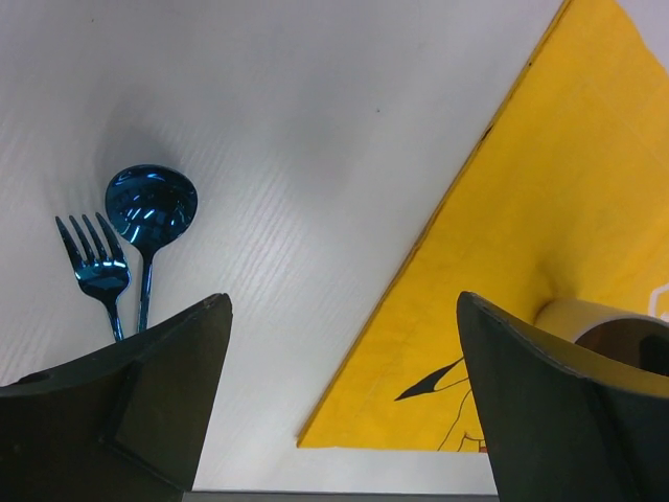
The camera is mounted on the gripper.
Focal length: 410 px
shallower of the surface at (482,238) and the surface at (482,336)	the surface at (482,336)
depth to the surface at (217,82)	18.9 cm
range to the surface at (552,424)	8.0 cm
